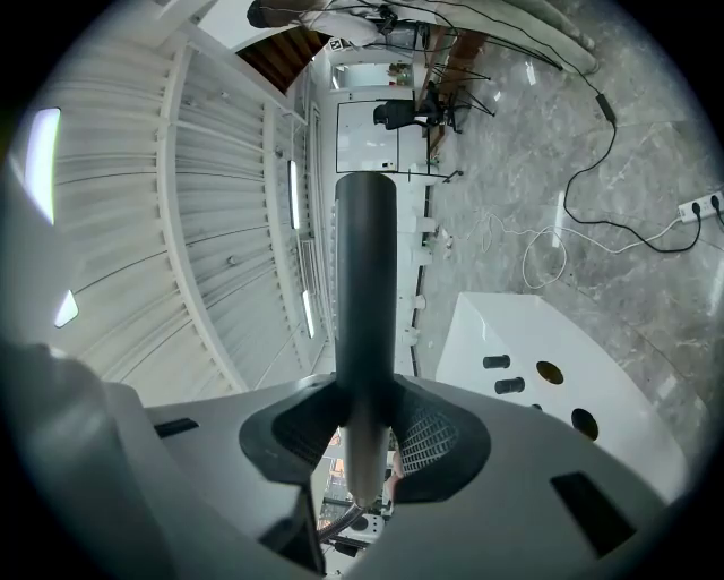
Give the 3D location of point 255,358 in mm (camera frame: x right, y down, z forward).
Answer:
(-1690, 1004, 2257)

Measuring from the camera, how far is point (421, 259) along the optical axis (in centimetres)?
328.6

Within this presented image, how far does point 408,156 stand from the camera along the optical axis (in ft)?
9.585

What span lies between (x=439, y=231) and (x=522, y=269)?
2.053 meters

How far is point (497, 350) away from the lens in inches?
21.45

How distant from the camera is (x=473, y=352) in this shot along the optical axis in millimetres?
739

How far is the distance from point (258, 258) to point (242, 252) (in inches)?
13.41

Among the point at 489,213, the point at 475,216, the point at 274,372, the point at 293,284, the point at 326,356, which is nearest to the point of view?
the point at 489,213

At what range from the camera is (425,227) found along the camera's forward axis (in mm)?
3095

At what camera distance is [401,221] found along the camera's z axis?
3.594 metres

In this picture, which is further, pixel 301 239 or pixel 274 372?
pixel 301 239

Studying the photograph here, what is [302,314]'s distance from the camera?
3.659 metres

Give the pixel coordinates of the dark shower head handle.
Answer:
(364, 282)

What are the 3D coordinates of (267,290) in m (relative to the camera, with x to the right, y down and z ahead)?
(-1.619, -0.039, 2.596)

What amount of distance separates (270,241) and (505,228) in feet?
10.249

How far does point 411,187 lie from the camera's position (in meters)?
3.290

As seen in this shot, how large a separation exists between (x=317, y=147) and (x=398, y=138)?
2.149m

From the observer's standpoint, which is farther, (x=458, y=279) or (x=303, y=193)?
(x=303, y=193)
